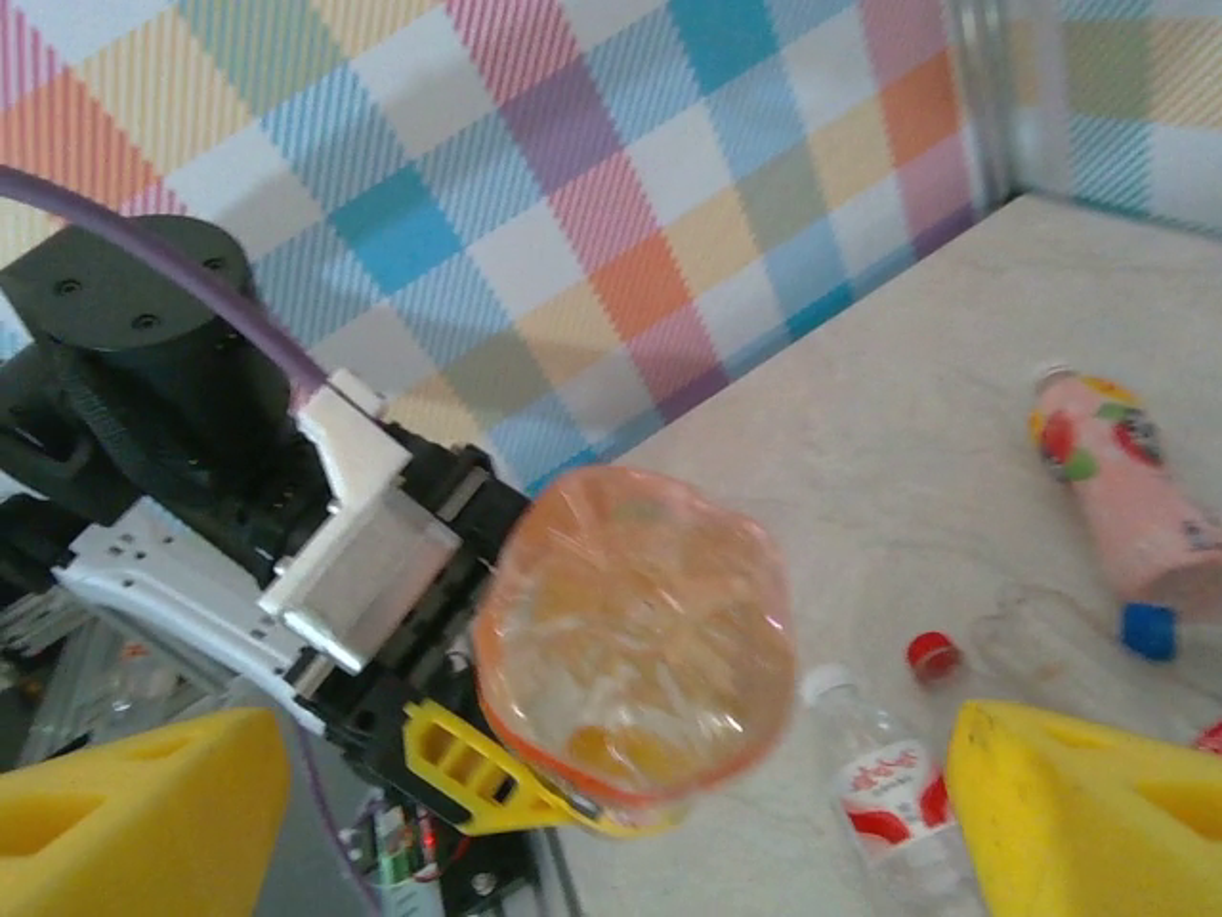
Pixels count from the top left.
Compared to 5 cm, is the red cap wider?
no
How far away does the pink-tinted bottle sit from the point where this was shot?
47.4 cm.
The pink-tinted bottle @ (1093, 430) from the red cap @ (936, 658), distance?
Somewhere around 17.8 cm.
